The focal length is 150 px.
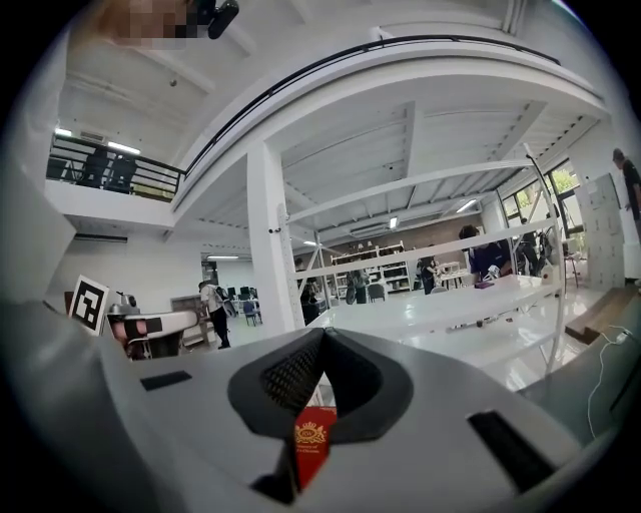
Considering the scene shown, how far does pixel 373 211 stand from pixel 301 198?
181.9 centimetres

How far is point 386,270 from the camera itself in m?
4.612

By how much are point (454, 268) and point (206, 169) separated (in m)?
7.065

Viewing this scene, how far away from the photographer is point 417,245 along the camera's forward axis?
13.305 feet

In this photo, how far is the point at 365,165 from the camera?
211.2 centimetres

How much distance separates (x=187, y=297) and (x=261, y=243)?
3792mm

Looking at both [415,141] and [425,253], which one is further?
[415,141]

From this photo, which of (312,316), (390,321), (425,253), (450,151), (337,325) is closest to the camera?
(425,253)

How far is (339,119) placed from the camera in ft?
3.373

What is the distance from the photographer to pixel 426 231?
12.961 feet

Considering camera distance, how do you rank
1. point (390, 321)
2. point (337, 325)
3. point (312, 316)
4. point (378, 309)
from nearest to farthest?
point (390, 321) → point (337, 325) → point (378, 309) → point (312, 316)

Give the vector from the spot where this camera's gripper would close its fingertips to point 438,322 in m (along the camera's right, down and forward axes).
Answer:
(0.659, 0.332, 0.602)

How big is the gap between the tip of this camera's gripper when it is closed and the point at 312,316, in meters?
1.487

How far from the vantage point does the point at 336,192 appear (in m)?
2.838

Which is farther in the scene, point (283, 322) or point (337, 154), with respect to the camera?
point (337, 154)

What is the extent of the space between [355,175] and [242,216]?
2.435 m

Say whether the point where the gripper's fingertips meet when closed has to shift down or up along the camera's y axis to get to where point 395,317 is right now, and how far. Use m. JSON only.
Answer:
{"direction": "down", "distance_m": 0.379}

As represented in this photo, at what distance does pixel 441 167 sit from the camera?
215.3cm

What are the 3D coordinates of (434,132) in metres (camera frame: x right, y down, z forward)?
(1.433, -1.591, 1.395)

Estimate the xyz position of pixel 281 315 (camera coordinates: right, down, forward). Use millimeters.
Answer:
(-289, 414, 985)

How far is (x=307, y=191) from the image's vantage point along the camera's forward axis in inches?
103.79

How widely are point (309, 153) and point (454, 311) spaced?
2.142 m

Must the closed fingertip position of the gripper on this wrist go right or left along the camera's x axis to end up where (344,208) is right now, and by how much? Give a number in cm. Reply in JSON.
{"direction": "right", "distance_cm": 15.1}

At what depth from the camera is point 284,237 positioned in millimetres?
1115

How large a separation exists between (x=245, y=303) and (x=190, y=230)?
3.030 meters

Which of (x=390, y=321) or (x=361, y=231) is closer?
(x=390, y=321)

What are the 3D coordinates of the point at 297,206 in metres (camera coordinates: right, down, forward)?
(-0.529, -0.976, 2.988)
